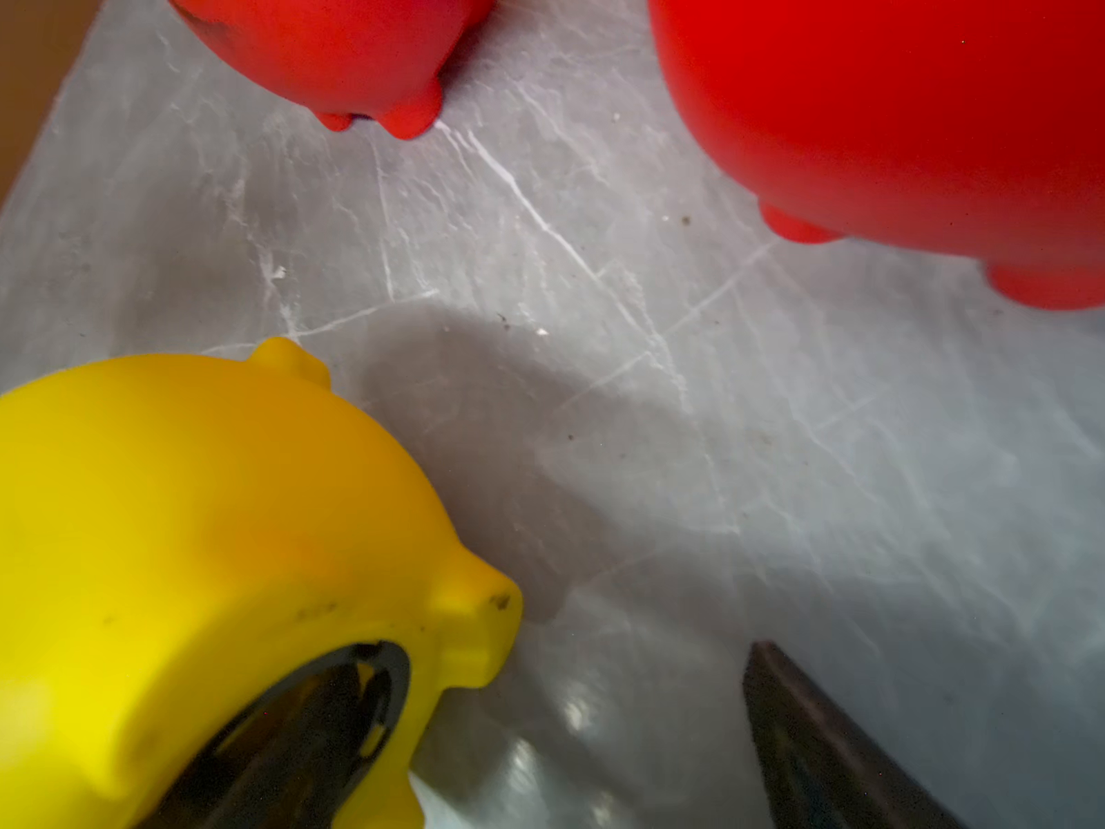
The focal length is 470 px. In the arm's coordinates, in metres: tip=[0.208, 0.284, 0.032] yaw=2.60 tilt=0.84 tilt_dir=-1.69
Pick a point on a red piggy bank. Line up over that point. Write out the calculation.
Red piggy bank: at (1016, 133)
Going straight down, the gripper lands at: (592, 651)
Offset right in the image: about 0.073 m
Offset up in the image: about 0.065 m
Image right, in the arm's axes = (cos(yaw), sin(yaw)) = (cos(2.60), sin(2.60)) = (-0.857, 0.516)
Image up, in the arm's axes = (-sin(yaw), cos(yaw)) = (-0.516, -0.857)
Move = offset right * image right + offset up * image up = 0.073 * (-0.857, 0.516) + 0.065 * (-0.516, -0.857) = (-0.096, -0.018) m
Goal = tip + move = (0.208, 0.284) + (-0.096, -0.018) = (0.112, 0.266) m
Length of the move = sqrt((-0.096)^2 + (-0.018)^2) = 0.098 m
Already lined up (within 0.02 m)? 0.098 >= 0.02, so no
